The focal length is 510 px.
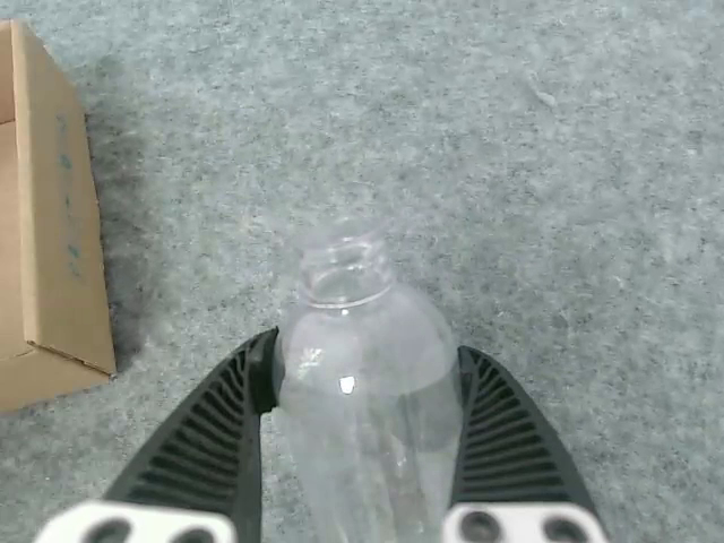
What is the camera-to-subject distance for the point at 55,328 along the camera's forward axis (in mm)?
173

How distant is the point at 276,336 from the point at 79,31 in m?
0.248

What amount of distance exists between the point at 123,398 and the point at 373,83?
0.608 ft

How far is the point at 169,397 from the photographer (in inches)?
8.16

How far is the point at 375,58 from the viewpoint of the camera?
0.859ft

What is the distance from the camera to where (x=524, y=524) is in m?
0.072

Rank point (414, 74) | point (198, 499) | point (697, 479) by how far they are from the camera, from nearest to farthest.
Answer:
1. point (198, 499)
2. point (697, 479)
3. point (414, 74)

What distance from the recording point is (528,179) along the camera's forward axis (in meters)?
0.233

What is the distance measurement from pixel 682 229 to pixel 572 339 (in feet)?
0.234

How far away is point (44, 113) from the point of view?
0.205m

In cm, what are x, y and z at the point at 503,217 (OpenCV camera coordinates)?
(6.5, -2.4, 22.6)

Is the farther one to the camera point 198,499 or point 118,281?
point 118,281

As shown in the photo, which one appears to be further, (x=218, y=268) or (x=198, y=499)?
(x=218, y=268)

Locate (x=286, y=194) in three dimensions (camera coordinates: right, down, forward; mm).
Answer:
(-33, -36, 236)

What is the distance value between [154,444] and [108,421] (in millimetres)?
135

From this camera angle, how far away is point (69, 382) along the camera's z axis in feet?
0.650

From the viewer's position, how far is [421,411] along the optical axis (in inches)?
4.95

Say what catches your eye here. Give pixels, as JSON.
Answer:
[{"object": "uncapped bottle", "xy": [364, 306]}]
